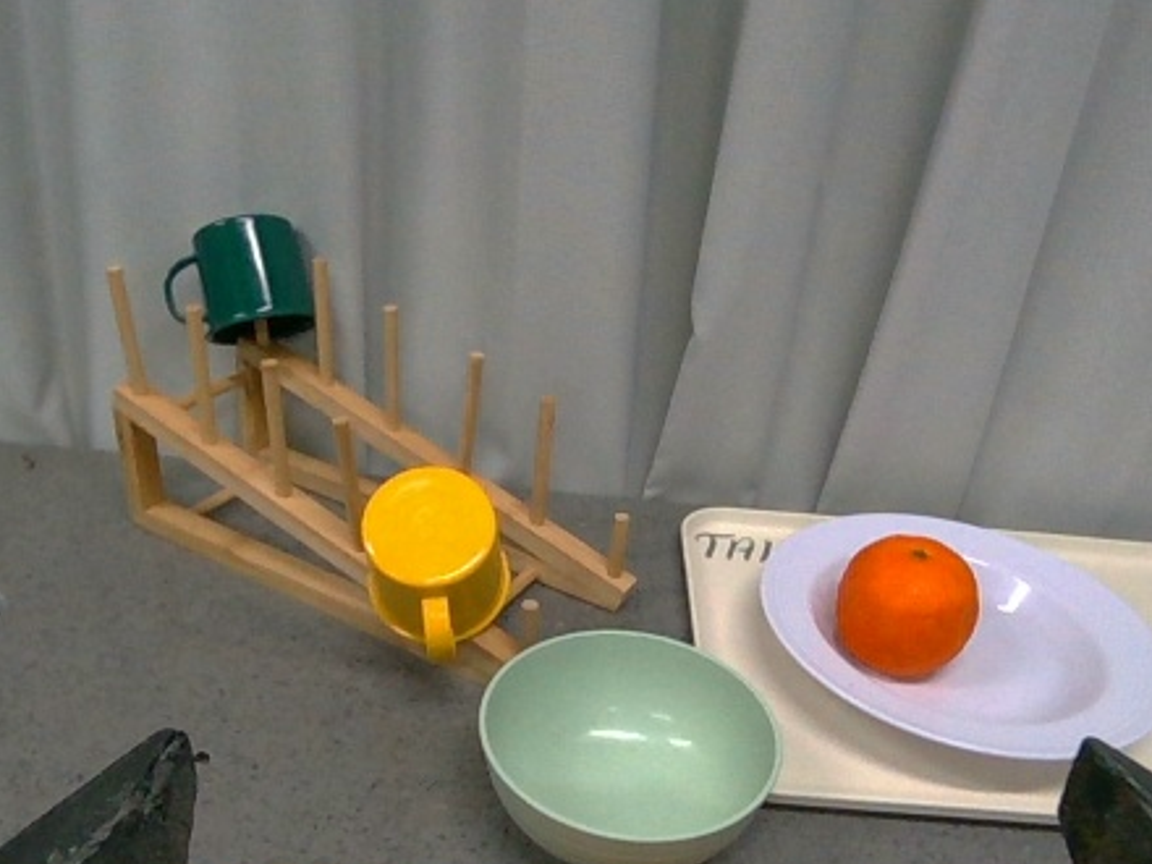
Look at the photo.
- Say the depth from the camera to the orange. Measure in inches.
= 22.0
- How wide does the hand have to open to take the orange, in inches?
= 2.9
